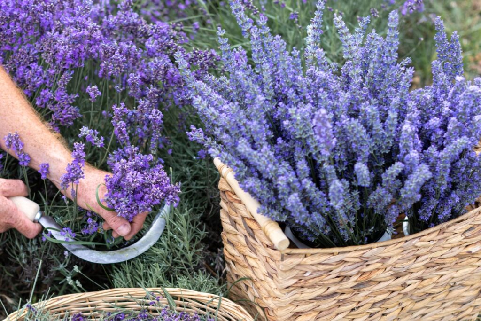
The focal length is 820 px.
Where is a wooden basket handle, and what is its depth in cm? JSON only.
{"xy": [254, 208], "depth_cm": 115.1}
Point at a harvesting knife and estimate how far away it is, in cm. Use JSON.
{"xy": [86, 251], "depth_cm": 135.5}
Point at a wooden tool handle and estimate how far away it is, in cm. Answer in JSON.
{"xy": [26, 206], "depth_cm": 133.1}
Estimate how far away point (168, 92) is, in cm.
149.4
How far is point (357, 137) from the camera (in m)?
1.090
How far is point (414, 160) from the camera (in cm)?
108.8
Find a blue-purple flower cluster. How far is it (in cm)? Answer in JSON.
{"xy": [74, 169], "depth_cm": 125.9}
